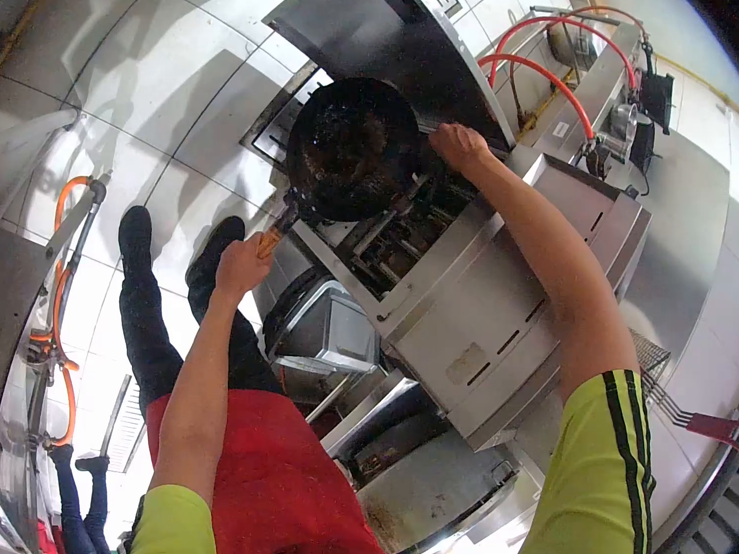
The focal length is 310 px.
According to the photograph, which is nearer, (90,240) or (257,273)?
(257,273)

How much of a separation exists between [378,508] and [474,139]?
2.835ft

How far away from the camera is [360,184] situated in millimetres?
697

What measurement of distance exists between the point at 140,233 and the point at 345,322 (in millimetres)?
672

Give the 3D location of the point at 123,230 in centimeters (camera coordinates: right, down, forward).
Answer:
(-74.2, -16.6, 70.9)

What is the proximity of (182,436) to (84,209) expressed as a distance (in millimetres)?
567

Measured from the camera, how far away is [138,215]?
72.8cm

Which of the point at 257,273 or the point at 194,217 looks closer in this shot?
the point at 257,273

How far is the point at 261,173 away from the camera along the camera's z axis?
905mm

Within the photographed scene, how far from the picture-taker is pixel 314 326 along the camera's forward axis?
701 millimetres

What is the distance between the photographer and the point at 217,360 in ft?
1.181

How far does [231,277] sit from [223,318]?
7.6 cm

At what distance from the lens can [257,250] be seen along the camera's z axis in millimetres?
516

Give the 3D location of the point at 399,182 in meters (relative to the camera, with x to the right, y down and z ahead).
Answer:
(0.075, -0.222, 0.699)

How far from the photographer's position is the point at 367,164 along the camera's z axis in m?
0.660

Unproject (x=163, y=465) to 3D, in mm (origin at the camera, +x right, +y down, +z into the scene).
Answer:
(-203, 189, 212)

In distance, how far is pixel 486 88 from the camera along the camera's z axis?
1.187ft

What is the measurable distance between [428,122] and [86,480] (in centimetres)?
265.1

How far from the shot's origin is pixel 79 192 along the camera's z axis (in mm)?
585

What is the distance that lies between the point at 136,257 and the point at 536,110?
6.472ft
